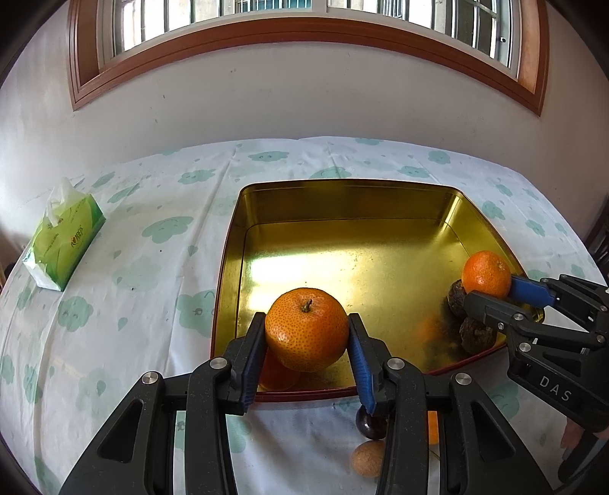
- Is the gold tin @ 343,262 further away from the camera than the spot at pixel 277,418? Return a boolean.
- True
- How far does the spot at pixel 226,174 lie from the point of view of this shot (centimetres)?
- Roughly 32.3 centimetres
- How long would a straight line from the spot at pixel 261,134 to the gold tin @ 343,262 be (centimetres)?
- Roughly 46.7 centimetres
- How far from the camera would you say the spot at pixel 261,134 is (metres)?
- Roughly 0.523 metres
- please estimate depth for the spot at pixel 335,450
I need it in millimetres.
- Roughly 105 millimetres
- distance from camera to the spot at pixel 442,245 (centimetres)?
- Roughly 22.6 centimetres
